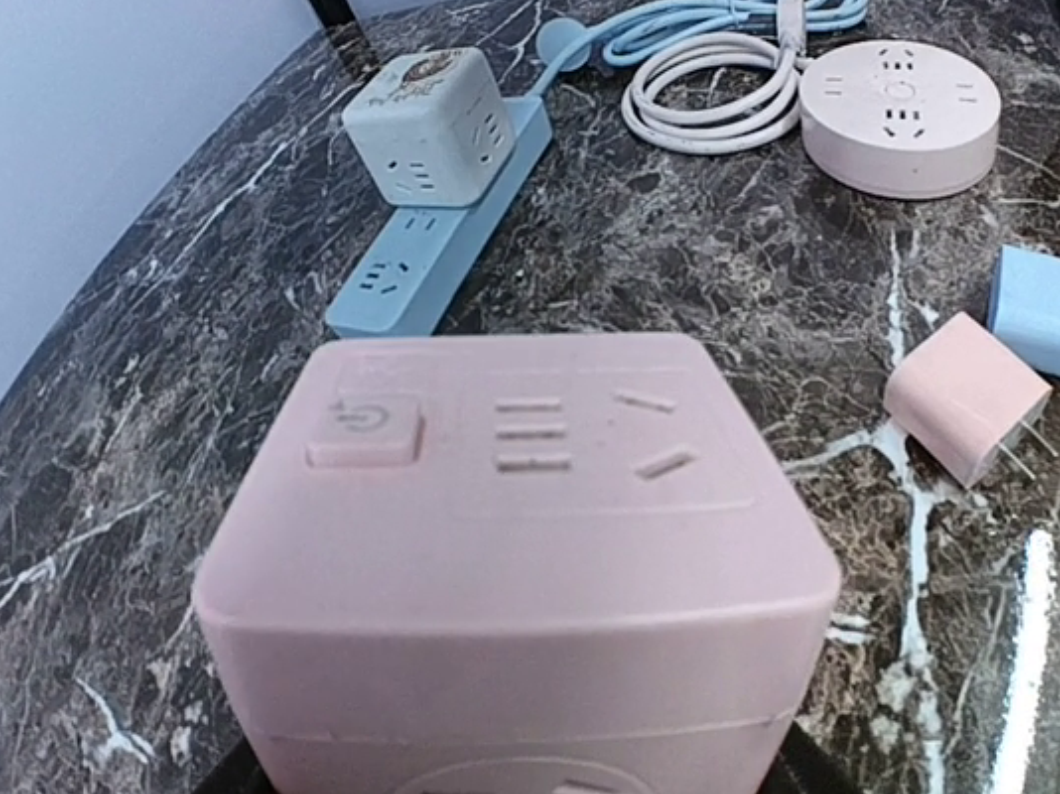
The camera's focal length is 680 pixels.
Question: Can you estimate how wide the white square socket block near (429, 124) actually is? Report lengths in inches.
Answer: 2.8

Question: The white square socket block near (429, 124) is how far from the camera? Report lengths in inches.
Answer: 10.8

